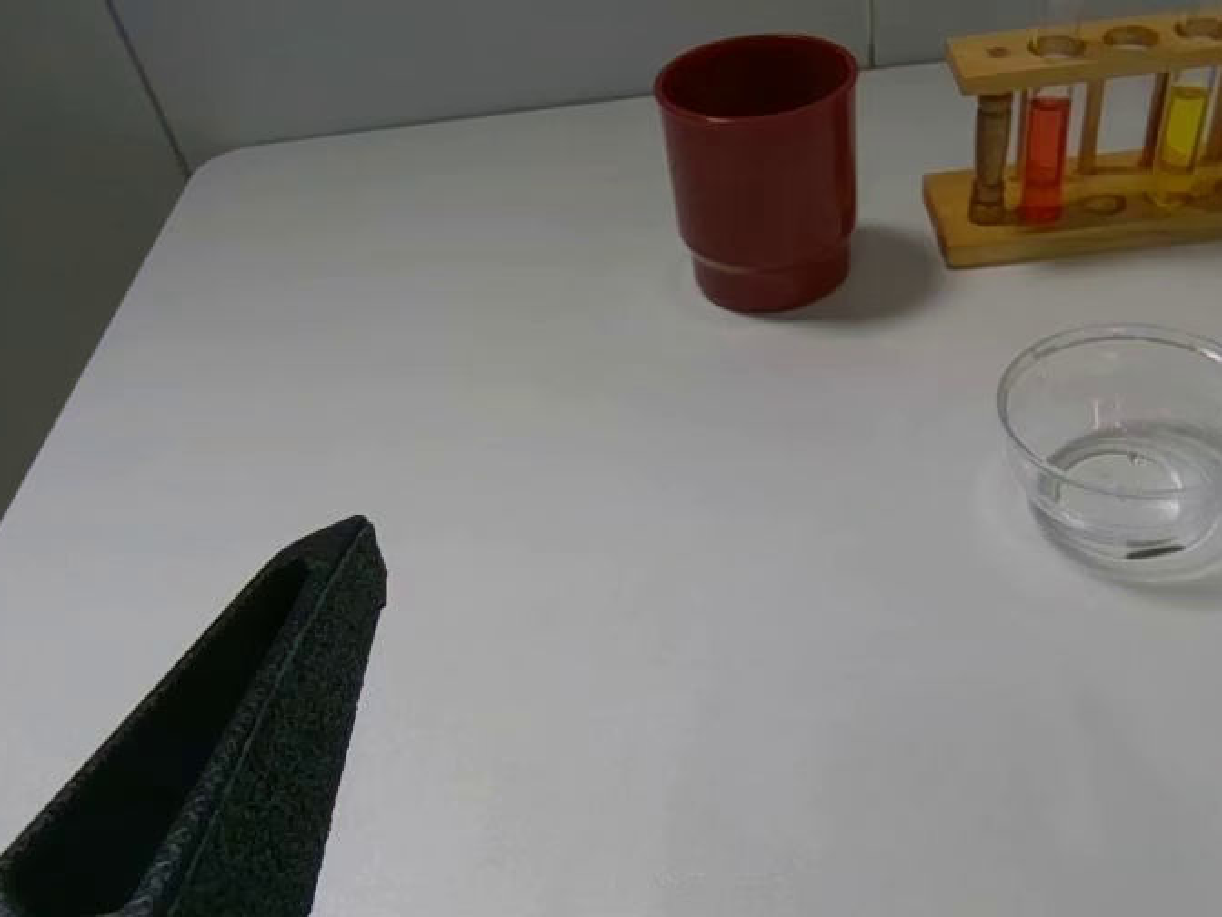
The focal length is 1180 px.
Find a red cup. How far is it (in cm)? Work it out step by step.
Position in the image: (742, 235)
Edge pixels: (755, 35), (755, 312)
Apparent size = 312 - 35 = 277 px
Actual size ≈ 11.4 cm
Distance = focal length * actual size / apparent size = 1180 * 11.4 / 277 = 48.6 cm
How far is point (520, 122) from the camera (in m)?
0.65
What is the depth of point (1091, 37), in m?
0.46
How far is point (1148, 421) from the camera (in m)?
0.42
